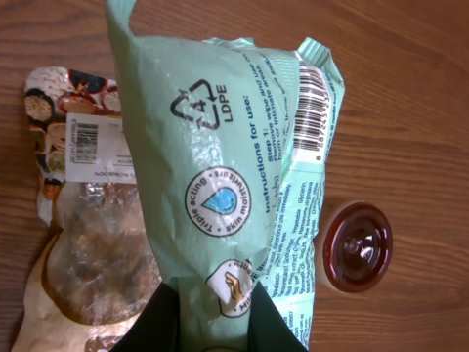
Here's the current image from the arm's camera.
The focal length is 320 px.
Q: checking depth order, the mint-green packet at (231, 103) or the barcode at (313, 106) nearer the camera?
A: mint-green packet
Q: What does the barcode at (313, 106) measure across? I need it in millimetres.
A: 10
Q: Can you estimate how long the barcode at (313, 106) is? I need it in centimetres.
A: 3
